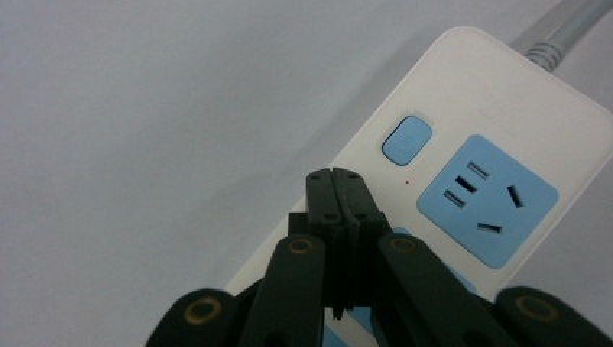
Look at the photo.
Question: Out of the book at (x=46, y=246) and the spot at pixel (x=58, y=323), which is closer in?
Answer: can't see any book

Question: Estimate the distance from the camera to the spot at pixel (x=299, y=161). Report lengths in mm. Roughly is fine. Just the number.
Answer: 147

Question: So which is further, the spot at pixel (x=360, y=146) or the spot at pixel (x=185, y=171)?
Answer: spot at pixel (x=185, y=171)

